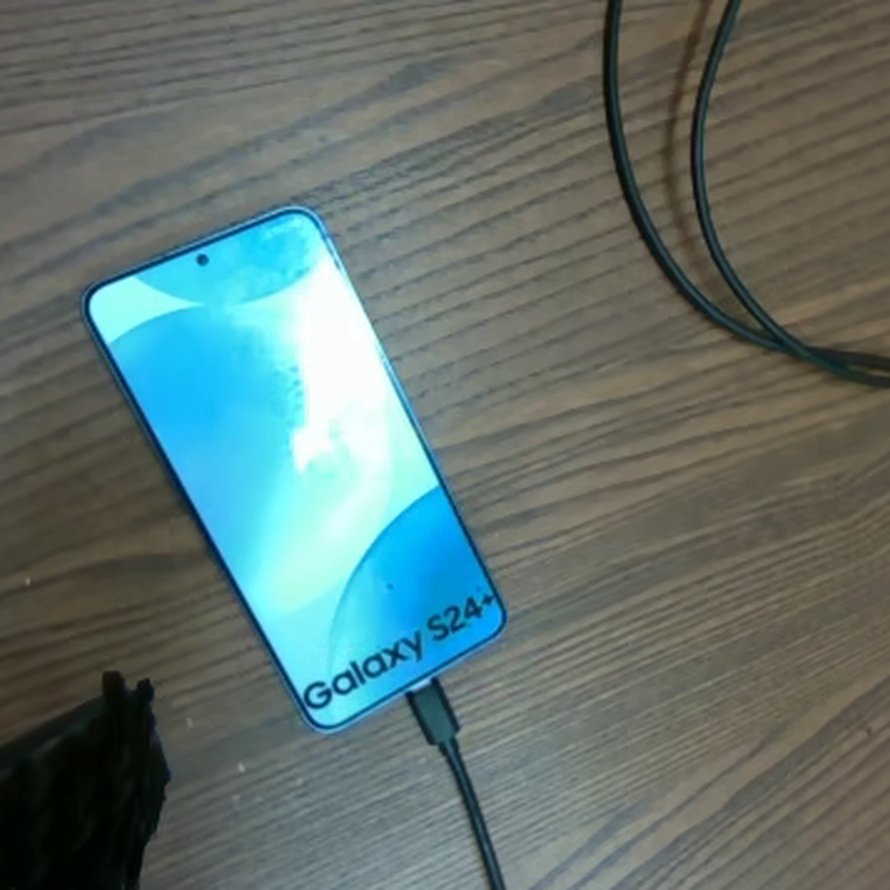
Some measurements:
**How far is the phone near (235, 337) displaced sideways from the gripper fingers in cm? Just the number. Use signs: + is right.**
-9.7

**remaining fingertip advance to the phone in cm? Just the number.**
16.8

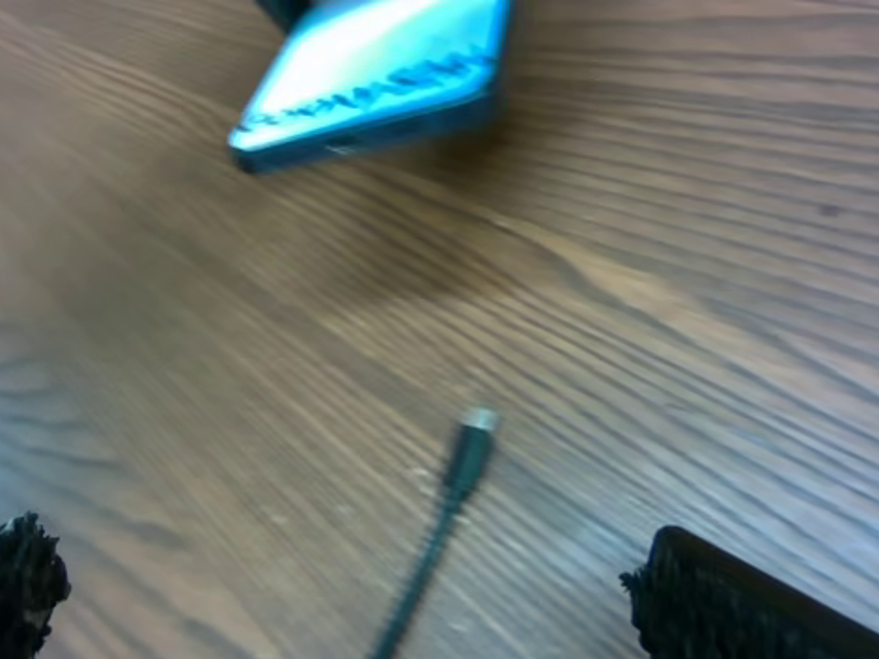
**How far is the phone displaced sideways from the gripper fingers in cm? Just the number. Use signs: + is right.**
0.8

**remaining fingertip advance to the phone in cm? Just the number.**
9.9

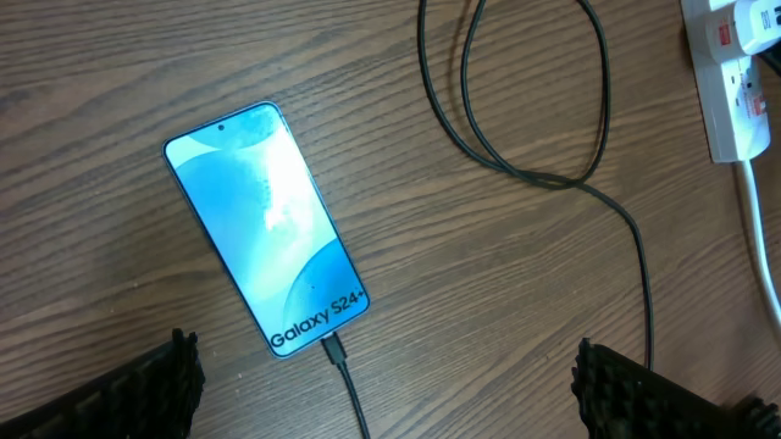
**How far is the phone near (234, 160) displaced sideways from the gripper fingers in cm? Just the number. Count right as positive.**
-9.8

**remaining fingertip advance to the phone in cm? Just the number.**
16.9

